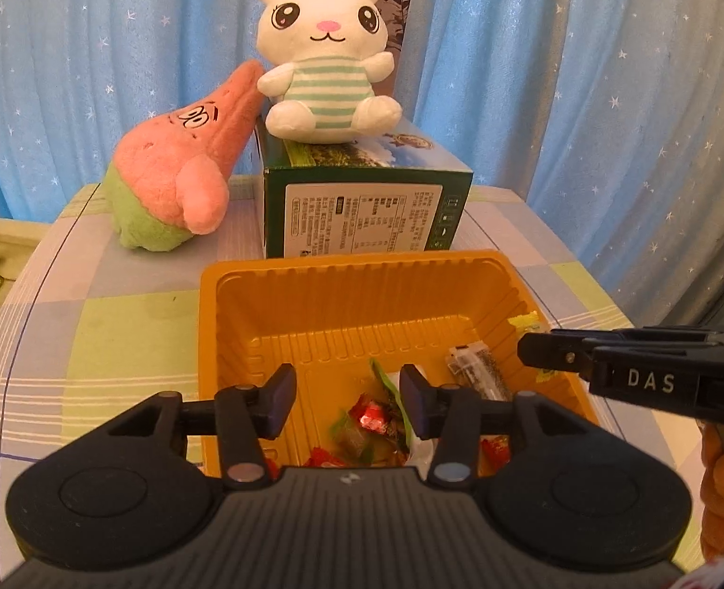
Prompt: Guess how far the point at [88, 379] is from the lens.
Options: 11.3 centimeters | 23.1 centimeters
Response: 23.1 centimeters

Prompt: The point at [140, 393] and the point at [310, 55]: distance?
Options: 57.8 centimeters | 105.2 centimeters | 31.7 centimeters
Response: 31.7 centimeters

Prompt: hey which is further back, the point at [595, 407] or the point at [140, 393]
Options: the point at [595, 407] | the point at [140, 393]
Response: the point at [595, 407]

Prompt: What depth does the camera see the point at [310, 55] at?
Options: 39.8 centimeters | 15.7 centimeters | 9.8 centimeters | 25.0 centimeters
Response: 25.0 centimeters

